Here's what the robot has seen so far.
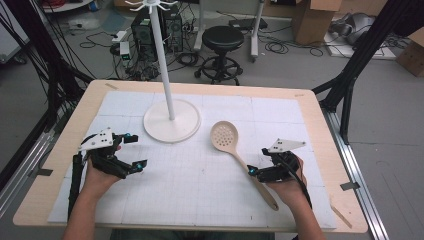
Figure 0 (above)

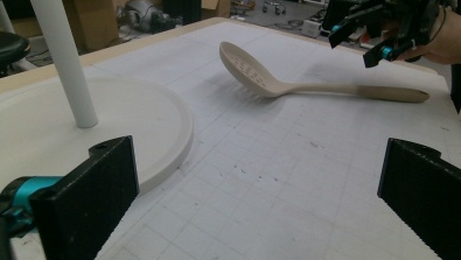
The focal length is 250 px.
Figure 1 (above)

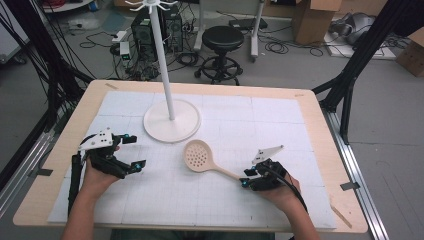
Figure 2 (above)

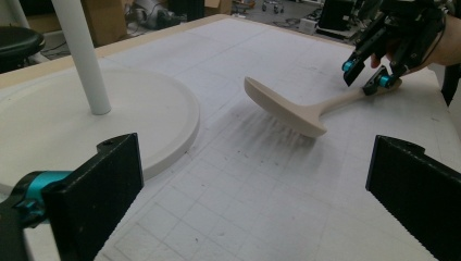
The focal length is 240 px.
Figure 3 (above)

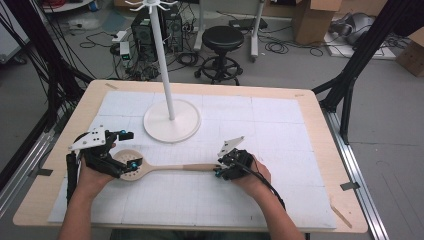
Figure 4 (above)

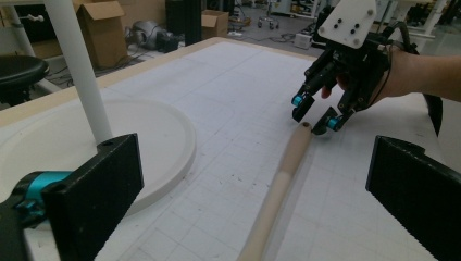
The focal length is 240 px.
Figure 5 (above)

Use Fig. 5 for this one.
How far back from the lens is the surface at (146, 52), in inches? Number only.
94.8
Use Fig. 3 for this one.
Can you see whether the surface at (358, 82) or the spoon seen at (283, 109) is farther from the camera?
surface at (358, 82)
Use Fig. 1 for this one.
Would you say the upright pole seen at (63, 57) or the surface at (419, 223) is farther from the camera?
upright pole seen at (63, 57)
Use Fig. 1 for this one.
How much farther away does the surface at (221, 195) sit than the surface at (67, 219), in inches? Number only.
5.9
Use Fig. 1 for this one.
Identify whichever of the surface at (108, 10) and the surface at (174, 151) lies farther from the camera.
surface at (108, 10)
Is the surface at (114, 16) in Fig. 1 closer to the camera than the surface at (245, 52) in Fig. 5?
nope
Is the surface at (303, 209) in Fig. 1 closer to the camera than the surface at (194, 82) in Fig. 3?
yep
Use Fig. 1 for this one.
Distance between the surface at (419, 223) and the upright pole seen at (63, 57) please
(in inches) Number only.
9.9
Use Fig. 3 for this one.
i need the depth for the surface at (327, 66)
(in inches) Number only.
17.9
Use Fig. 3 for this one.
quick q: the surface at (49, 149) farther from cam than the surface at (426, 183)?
yep
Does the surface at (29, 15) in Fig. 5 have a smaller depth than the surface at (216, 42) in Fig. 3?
nope
